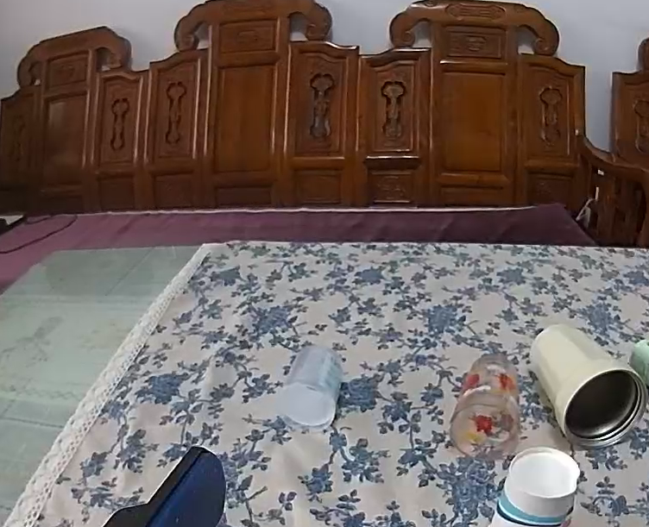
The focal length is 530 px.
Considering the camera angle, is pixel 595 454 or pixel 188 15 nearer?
pixel 595 454

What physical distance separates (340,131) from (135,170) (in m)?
0.704

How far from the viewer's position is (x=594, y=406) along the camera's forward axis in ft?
1.551

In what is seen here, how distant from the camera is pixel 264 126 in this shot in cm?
162.7

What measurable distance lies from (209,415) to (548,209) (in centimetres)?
125.3

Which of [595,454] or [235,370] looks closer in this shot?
[595,454]

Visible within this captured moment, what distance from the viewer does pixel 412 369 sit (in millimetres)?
602

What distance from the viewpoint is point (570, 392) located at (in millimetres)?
431

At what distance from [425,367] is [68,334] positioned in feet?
1.719

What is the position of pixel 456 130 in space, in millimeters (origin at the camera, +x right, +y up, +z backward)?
(386, 407, -1539)

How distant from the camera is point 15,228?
1.634 m

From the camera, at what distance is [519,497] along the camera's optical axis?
0.316 metres

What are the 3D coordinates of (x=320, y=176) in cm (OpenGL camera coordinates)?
(-1.6, 26.3, -160.3)

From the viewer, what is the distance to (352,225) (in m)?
1.427

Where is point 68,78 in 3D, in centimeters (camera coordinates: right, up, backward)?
(-96.1, 66.7, -170.0)

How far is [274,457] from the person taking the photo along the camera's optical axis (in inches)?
18.94

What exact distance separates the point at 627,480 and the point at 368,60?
1.425 metres

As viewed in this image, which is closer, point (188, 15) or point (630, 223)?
point (630, 223)

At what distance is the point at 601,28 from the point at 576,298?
117.0 centimetres

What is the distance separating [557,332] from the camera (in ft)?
1.704

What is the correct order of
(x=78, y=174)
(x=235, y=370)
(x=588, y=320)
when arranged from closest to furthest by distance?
(x=235, y=370), (x=588, y=320), (x=78, y=174)

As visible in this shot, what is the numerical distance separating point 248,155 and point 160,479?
1.296 metres

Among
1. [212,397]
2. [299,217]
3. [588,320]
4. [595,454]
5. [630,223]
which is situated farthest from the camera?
[299,217]
